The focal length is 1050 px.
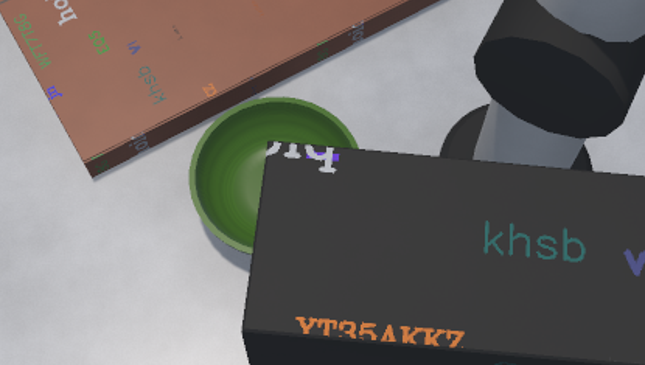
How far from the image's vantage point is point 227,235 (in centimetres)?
52.3

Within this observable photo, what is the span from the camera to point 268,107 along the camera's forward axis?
546 millimetres

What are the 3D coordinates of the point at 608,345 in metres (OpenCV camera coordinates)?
(0.083, 0.048, 0.303)

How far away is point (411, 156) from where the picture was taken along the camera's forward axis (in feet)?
1.071

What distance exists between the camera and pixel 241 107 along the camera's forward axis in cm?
54.1

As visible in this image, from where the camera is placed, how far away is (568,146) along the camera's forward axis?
1.458ft

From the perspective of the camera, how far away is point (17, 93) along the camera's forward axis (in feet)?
1.871

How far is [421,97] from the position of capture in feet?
1.874

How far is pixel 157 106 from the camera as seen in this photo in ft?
1.790

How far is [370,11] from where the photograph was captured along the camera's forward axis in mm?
569
